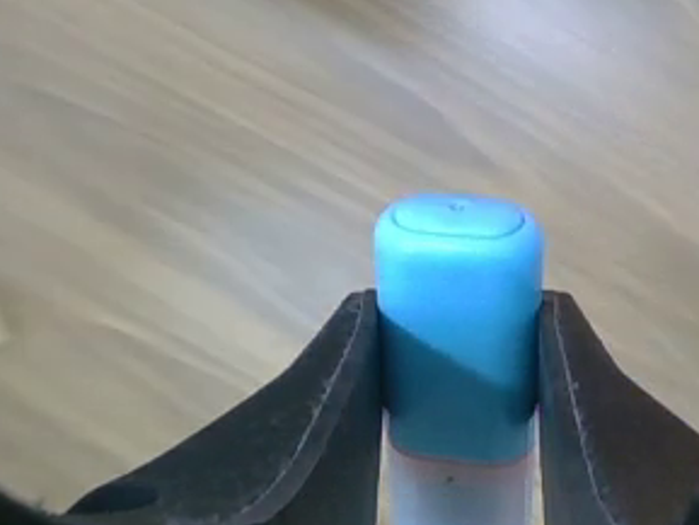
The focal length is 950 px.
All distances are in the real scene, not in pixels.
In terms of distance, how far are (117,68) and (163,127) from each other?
0.03m

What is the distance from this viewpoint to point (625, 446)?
0.275 ft

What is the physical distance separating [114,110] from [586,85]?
0.18 meters

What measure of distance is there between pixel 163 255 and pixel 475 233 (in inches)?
10.67

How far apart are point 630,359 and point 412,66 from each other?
0.426 ft

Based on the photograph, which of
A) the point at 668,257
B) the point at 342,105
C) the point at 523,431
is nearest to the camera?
the point at 523,431

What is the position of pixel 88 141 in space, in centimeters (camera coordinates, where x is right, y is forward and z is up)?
(-10.1, 39.1, 4.8)

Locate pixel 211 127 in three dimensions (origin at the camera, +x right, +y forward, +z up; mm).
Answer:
(-51, 371, 52)

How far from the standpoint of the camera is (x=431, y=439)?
0.14 m

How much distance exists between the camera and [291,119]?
1.179ft

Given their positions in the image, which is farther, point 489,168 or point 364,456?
point 489,168

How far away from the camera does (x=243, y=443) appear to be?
9.2 cm

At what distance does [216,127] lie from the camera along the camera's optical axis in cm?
37.0

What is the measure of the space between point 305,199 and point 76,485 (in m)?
0.15

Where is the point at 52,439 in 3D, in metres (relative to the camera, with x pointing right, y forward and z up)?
(-0.118, 0.413, -0.070)

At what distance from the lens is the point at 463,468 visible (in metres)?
0.15

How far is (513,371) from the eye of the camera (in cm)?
13.6

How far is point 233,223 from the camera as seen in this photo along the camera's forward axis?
0.37 meters

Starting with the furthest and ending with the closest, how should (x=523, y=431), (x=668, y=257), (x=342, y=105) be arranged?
1. (x=342, y=105)
2. (x=668, y=257)
3. (x=523, y=431)

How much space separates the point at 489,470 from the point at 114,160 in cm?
27.5

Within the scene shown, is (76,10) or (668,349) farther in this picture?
(76,10)

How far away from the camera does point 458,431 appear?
0.14m

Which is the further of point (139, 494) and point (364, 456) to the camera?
point (364, 456)
